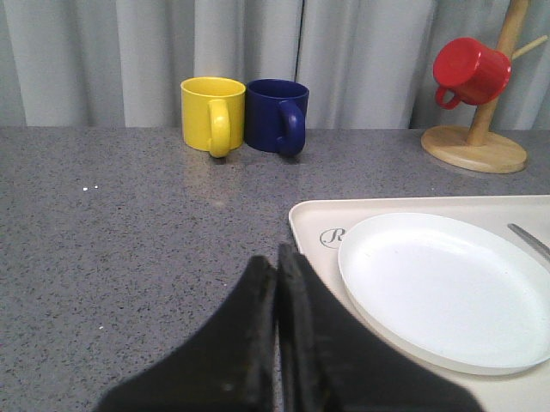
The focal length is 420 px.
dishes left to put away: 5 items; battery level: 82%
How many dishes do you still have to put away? 5 items
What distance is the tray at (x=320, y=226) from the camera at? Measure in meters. approximately 0.444 meters
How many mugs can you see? There are three mugs in view.
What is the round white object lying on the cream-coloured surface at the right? A plate
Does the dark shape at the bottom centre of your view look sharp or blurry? It looks blurry and out of focus.
